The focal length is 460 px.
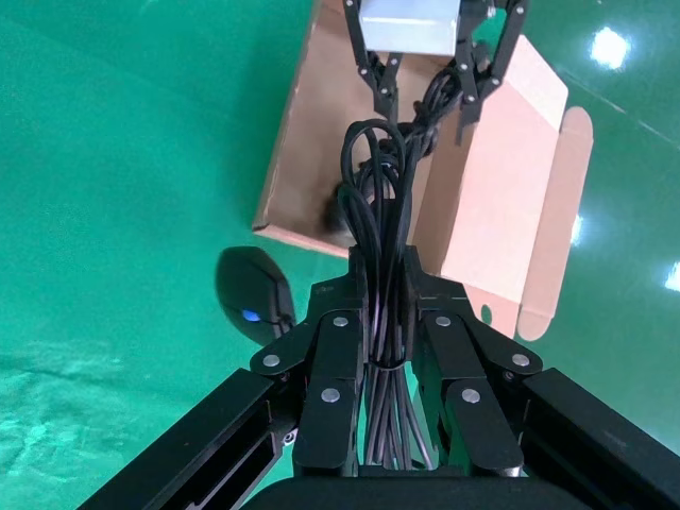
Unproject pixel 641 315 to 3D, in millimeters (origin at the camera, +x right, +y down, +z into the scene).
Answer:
(459, 92, 683)

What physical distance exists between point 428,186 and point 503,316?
181 millimetres

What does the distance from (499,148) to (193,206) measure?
33.9cm

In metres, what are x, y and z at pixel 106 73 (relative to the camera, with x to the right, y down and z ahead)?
(-0.195, -0.151, 0.393)

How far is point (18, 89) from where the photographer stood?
0.371 meters

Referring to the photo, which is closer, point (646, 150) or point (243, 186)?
point (243, 186)

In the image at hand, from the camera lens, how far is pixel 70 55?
15.07 inches

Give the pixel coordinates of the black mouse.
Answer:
[255,294]

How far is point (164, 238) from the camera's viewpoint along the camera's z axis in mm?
416

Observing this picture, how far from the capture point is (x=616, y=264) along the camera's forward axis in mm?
656

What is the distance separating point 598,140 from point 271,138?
463 mm

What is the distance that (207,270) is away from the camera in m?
0.432

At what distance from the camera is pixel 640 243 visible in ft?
2.209

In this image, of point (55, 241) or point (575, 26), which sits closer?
point (55, 241)

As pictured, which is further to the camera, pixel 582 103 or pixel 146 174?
pixel 582 103

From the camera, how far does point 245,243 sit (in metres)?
0.446

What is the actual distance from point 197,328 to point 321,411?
1.208 feet

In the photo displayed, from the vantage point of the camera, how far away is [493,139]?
0.518 meters
